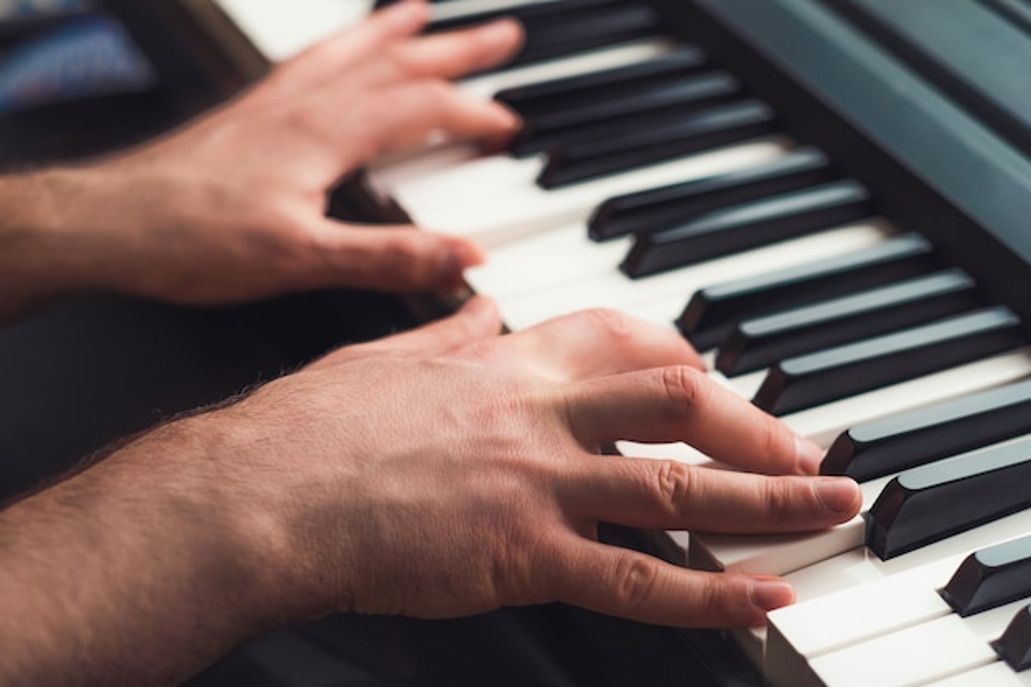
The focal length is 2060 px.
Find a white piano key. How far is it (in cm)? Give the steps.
Position in the image: (681, 280)
Endpoints: (503, 317), (891, 231)
Span in pixels = √((891 − 503)² + (317 − 231)²) = 397 px
True span ≈ 13.0 cm
Depth = focal length × true span / span in pixels = 2060 × 13.0 / 397 = 67.5 cm
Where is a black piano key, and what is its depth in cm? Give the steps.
Position in the image: (888, 359)
Endpoints: (753, 399), (1020, 323)
Span in pixels = √((1020 − 753)² + (399 − 323)²) = 278 px
True span ≈ 8.3 cm
Depth = focal length × true span / span in pixels = 2060 × 8.3 / 278 = 61.5 cm
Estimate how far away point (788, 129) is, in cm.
74.1
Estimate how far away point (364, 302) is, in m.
0.80
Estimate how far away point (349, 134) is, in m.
0.75
